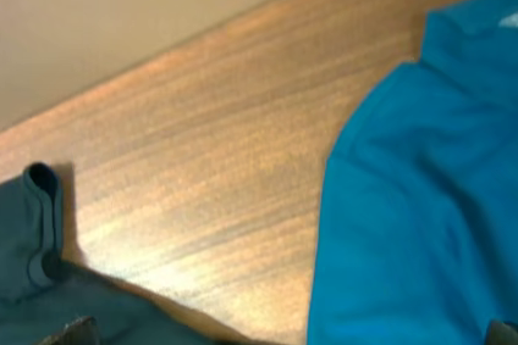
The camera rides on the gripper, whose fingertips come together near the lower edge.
Laterally, the blue shirt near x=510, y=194 lies away from the gripper tips by 0.174 metres to the right.
Ignoring sideways offset, the blue shirt is ahead of the fingertips along the gripper's pointing direction by 0.231 metres.
